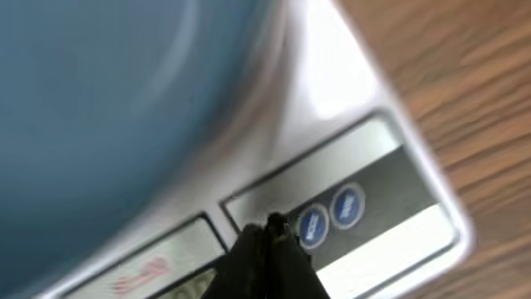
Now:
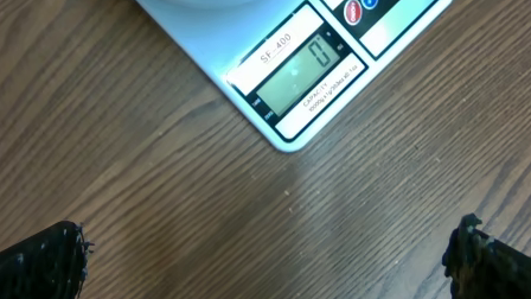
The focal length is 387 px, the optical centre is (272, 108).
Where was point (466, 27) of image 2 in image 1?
[480, 297]
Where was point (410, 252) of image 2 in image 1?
out of view
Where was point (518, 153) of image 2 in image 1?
out of view
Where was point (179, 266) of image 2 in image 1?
out of view
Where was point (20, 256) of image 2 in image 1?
on the gripper
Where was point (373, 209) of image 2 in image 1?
out of view
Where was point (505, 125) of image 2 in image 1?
out of view
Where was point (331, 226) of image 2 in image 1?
out of view
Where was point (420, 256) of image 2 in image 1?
out of view
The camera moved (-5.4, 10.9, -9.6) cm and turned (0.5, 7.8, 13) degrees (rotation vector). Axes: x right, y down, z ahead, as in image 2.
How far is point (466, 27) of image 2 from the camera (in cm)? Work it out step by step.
In image 1: (480, 297)
Lens distortion: small
Corrected for the turn = (480, 297) rotated by (-0.5, -7.8, -13) degrees = (452, 246)
Shift in y = 246 − 27 = 219 px
Pixels from centre = 246 − 108 = 138 px
Depth = (focal length × move down − pixels from centre × move ahead) ÷ shift = (387 × 10.9 − 138 × (-9.6)) ÷ 219 = (4218.3 − (-1324.8)) ÷ 219 = 5543.1 ÷ 219 = 25.3 cm
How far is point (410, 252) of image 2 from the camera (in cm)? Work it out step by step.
In image 1: out of view, so can't triangulate
Depth ≈ 23.8 cm
